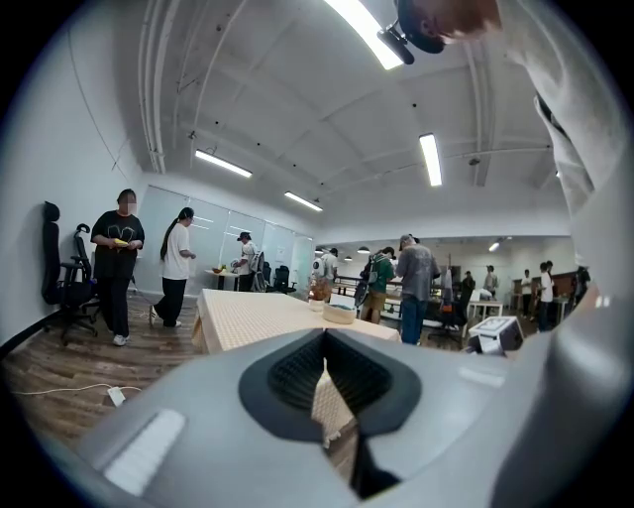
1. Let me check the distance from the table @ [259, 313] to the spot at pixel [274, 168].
That's roughly 3667 mm.
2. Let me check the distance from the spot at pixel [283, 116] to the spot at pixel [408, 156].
That's roughly 2722 mm.
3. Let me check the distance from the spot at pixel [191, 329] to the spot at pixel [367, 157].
That's roughly 4541 mm.
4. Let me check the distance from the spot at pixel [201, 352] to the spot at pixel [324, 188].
That's roughly 4726 mm.
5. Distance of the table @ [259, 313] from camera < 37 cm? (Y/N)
N.
